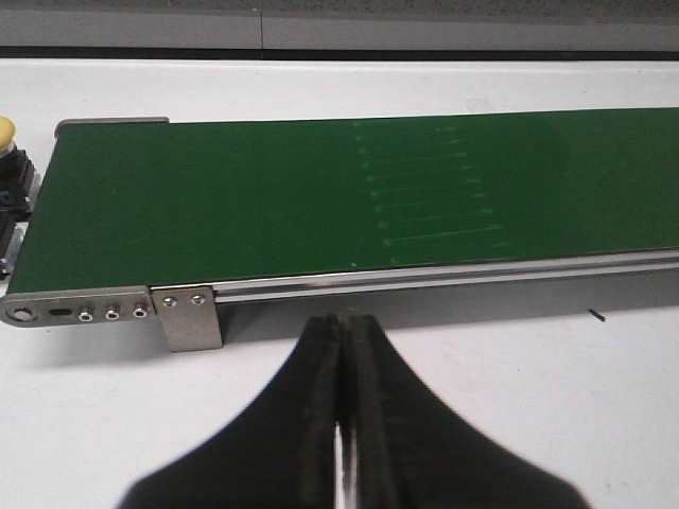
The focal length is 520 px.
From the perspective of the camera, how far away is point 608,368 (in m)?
0.360

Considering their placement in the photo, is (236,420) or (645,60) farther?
(645,60)

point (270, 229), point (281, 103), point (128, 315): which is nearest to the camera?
point (128, 315)

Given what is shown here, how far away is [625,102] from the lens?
1.912ft

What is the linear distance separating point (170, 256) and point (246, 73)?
312 mm

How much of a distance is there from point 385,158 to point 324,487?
1.095ft

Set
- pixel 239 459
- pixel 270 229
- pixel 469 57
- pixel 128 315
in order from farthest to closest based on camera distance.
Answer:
pixel 469 57 → pixel 270 229 → pixel 128 315 → pixel 239 459

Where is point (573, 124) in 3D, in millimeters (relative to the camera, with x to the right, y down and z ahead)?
(191, -87, 430)

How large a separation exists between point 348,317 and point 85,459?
258 mm

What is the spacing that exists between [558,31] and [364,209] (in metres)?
0.414

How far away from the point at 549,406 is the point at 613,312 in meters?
0.103

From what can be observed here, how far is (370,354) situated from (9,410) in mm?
308

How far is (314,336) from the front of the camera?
106 millimetres

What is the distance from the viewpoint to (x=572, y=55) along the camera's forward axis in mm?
636

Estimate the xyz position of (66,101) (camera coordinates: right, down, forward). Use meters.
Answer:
(-0.266, -0.126, 0.509)

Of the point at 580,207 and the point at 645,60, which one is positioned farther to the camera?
the point at 645,60

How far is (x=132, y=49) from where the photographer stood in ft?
1.864

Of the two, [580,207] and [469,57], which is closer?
[580,207]

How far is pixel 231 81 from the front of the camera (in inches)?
21.74

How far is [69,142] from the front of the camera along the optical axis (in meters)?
0.371

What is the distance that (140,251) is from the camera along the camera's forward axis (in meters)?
0.311

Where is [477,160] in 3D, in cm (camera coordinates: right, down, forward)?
(10.3, -5.3, 39.1)

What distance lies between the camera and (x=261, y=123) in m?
0.401
